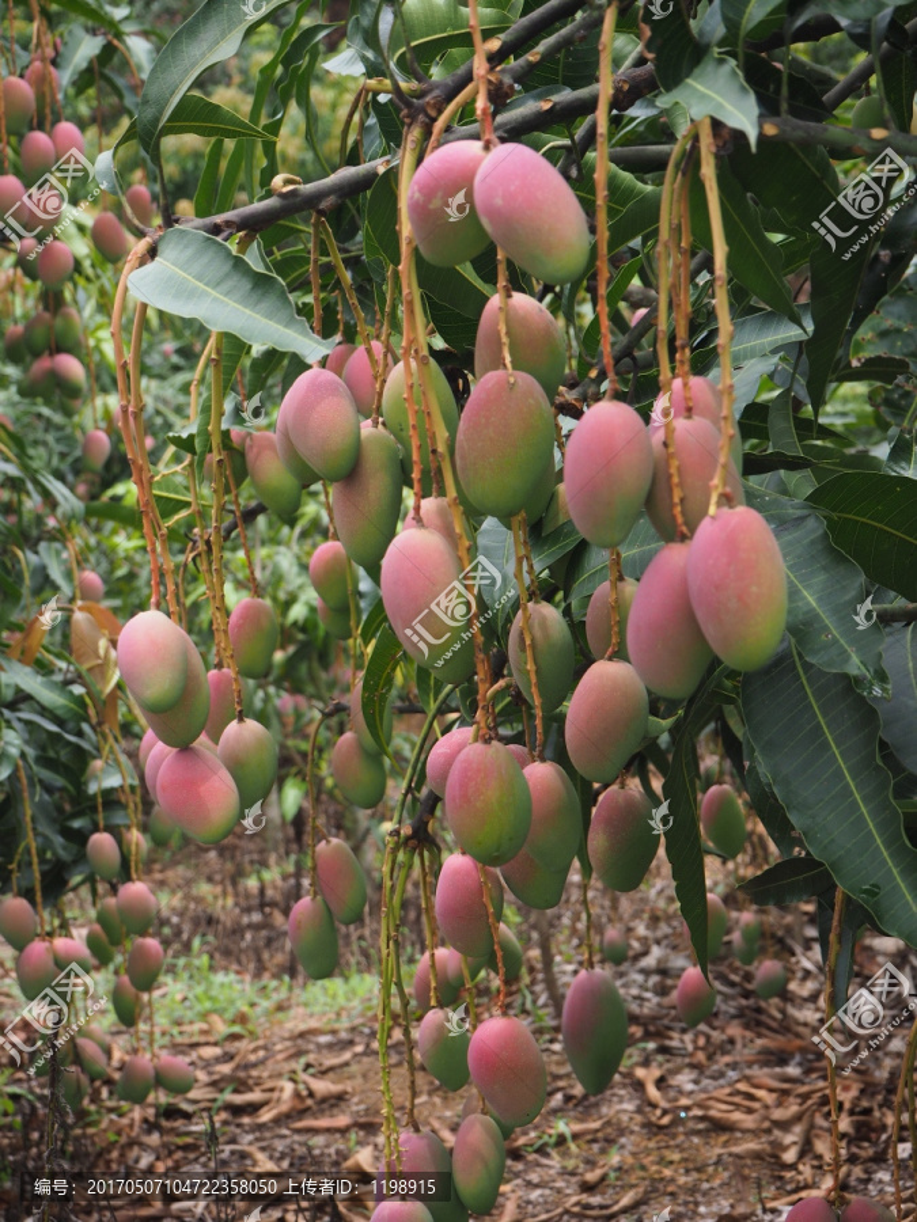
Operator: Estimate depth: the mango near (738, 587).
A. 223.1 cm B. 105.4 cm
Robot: B
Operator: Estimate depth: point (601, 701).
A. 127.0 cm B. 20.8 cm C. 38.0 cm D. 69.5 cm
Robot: A
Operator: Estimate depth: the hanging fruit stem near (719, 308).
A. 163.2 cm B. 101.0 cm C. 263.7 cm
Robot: B
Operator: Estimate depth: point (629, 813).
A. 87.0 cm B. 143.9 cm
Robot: B
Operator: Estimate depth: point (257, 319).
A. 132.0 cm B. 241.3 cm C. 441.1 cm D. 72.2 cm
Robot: A
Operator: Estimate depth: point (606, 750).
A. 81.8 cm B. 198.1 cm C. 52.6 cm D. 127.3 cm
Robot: D
